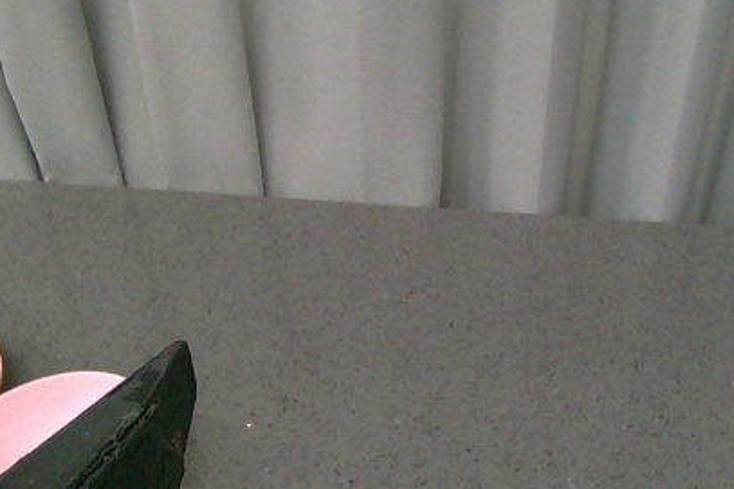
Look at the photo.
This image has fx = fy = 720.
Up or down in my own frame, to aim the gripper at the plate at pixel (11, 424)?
Move the gripper down.
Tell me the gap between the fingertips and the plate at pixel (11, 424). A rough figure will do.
41 cm in a straight line.
